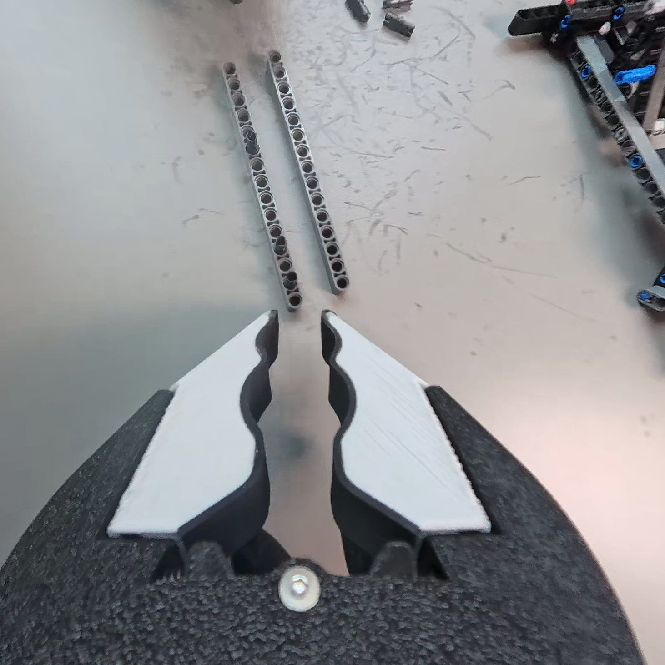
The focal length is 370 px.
Taking depth into account, what's the distance between pixel (145,62) and pixel (382,167) in m?
Approx. 0.122 m

I wonder if pixel (440,100) is further away from the camera than pixel (313,289). Reply YES or NO.
YES

Which has the larger distance to the camera, pixel (44,295) or pixel (382,167)?
Pixel (382,167)

How far away does pixel (145,62) sit from the point where this was shot in m?
Approx. 0.173 m

